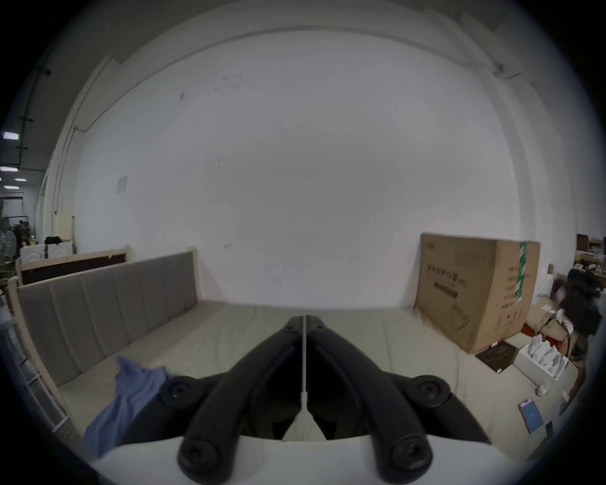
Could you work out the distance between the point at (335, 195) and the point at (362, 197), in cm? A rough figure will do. 17
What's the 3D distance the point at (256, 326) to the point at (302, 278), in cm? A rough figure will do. 40
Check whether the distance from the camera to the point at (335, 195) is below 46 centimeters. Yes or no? No.
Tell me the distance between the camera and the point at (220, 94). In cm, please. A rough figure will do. 105
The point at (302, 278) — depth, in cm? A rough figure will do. 108
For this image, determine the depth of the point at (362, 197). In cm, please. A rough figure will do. 102
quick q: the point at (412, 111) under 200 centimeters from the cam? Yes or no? Yes.
